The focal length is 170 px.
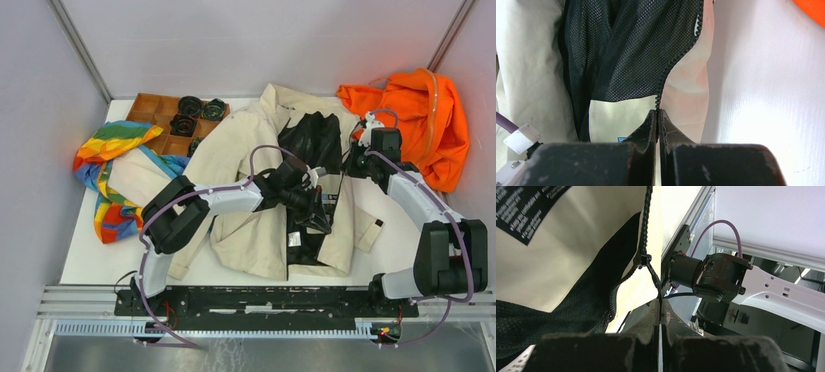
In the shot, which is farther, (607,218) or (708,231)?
(708,231)

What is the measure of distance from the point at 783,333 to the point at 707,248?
13.881 feet

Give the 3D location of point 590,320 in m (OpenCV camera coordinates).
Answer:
(-0.080, 0.045, 0.182)

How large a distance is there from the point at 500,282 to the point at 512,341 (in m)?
0.05

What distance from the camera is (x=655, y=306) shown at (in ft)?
0.38

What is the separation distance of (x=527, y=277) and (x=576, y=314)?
64 millimetres

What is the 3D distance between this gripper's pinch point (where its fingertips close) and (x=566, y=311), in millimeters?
90

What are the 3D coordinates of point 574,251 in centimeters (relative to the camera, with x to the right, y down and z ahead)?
(-7.7, -2.5, 14.4)

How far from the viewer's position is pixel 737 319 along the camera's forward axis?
4.08 metres

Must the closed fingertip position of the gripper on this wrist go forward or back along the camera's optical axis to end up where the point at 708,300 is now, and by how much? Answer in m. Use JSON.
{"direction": "forward", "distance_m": 0.167}

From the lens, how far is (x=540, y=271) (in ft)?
0.40

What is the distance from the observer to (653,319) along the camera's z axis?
0.09m

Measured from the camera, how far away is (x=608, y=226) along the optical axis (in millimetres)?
170

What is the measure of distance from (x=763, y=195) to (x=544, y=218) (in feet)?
1.77

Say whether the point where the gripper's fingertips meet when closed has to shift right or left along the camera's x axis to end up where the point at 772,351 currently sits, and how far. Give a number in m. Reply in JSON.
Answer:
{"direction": "right", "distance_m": 0.022}

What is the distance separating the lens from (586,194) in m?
0.13

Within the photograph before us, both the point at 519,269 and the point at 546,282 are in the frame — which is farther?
the point at 546,282

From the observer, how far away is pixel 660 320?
9.5cm

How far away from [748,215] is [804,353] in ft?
12.87

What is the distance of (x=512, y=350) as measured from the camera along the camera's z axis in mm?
123

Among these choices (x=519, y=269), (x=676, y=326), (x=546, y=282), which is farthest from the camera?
(x=546, y=282)

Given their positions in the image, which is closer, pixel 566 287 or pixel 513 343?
pixel 513 343

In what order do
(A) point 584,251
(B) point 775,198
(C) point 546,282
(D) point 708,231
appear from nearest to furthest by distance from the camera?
(C) point 546,282 < (A) point 584,251 < (B) point 775,198 < (D) point 708,231

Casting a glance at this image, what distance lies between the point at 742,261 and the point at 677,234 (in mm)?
148

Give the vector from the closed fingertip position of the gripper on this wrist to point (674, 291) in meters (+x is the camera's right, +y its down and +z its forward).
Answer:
(0.032, 0.013, 0.294)

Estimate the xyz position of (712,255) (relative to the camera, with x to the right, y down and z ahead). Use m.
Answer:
(0.093, -0.045, 0.312)

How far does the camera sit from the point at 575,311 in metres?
0.16
